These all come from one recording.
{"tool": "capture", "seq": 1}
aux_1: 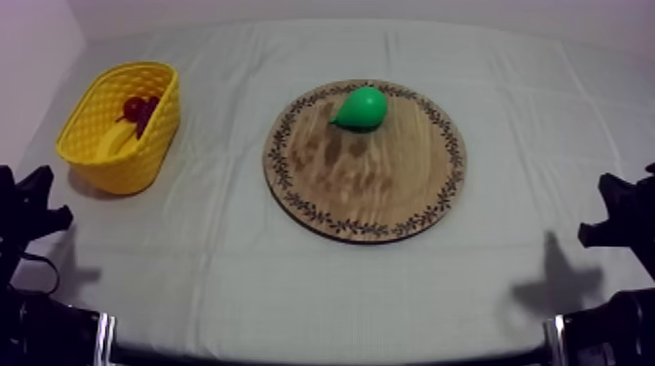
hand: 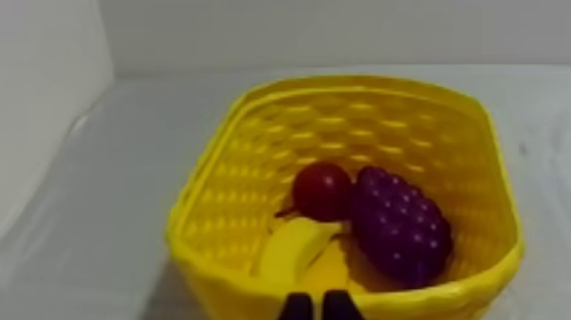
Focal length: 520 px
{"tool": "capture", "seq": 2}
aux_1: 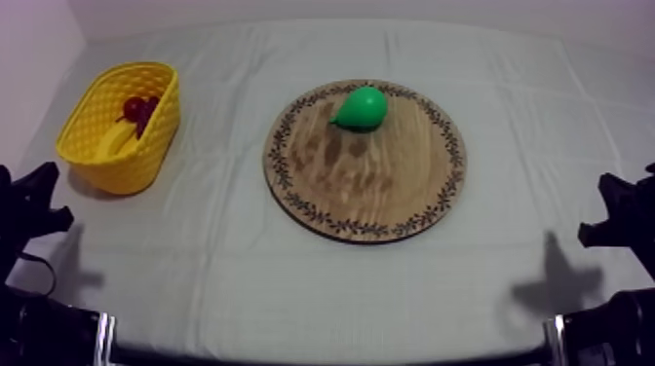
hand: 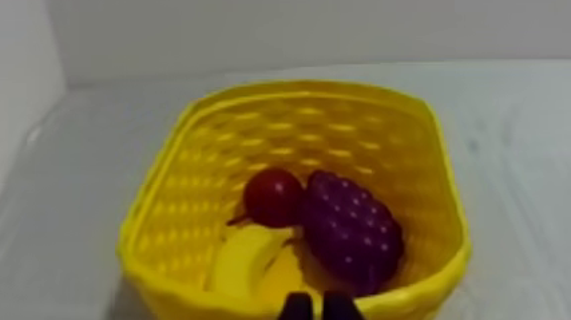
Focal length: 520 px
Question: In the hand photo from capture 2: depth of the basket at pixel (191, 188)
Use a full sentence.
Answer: The camera sees the basket at pixel (191, 188) at a depth of 36.9 cm.

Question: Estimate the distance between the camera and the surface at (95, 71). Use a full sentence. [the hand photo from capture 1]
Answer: Along the camera's viewing axis, the surface at (95, 71) is 65.3 cm out.

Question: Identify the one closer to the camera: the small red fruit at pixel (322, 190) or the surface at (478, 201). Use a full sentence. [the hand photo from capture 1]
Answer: Checking the small red fruit at pixel (322, 190) against the surface at (478, 201), the one with less depth is the surface at (478, 201).

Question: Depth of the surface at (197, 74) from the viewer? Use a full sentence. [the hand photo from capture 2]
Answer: The z-distance from the camera to the surface at (197, 74) is 68.1 cm.

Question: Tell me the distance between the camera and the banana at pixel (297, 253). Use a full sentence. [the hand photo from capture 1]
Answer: In camera coordinates, the banana at pixel (297, 253) has a depth of 36.2 cm.

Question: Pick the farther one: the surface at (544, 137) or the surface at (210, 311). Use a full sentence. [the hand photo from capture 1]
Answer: Checking the surface at (544, 137) against the surface at (210, 311), the farther from the camera turns out to be the surface at (544, 137).

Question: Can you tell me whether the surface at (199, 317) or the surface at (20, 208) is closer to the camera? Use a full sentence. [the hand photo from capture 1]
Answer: Of the surface at (199, 317) and the surface at (20, 208), nearest the camera position is the surface at (199, 317).

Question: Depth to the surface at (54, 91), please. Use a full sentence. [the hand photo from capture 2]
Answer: From where the picture was taken, the surface at (54, 91) is about 65.2 cm away.

